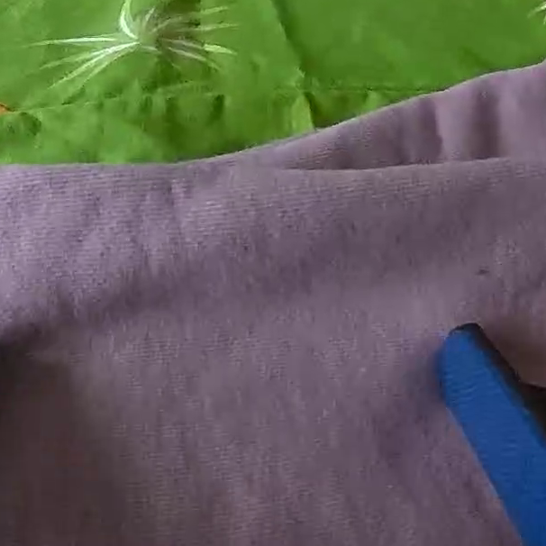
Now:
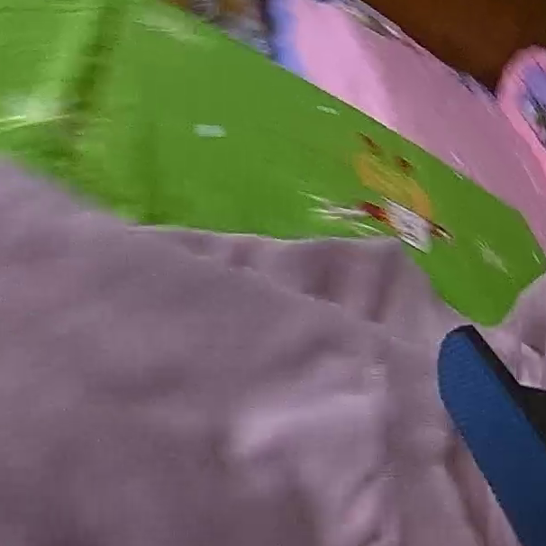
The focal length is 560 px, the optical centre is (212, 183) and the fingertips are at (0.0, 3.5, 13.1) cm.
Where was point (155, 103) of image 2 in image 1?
out of view
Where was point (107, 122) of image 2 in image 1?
[222, 9]
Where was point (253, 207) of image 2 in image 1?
[467, 35]
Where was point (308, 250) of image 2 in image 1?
out of view
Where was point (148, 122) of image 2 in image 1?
out of view
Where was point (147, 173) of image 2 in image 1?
[298, 48]
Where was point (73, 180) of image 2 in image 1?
[192, 105]
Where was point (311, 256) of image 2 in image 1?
out of view
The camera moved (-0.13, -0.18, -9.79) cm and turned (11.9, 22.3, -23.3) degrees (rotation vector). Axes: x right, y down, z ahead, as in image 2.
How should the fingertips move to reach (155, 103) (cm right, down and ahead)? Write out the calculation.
In image 1: out of view, so can't triangulate
Estimated depth ~ 36.6 cm
Right of the camera = (x - centre x) * depth / focal length = (155 - 212) * 36.6 / 560 = -3.7 cm
Down from the camera = (y - centre y) * depth / focal length = (103 - 183) * 36.6 / 560 = -5.2 cm
Offset = (right, down, depth) - fingertips = (-3.7, -5.2, 36.6) - (0.0, 3.5, 13.1) = (-3.7, -8.7, 23.5) cm
Would closing now pinch that exact spot? no
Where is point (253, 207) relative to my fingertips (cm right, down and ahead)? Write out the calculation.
In image 1: (467, 35)
Lens distortion: too large to triangulate
Estimated depth ~ 34.7 cm
Right of the camera = (x - centre x) * depth / focal length = (253 - 212) * 34.7 / 560 = 2.5 cm
Down from the camera = (y - centre y) * depth / focal length = (207 - 183) * 34.7 / 560 = 1.5 cm
Offset = (right, down, depth) - fingertips = (2.5, 1.5, 34.7) - (0.0, 3.5, 13.1) = (2.5, -2.0, 21.6) cm
Would closing now pinch that exact spot? no
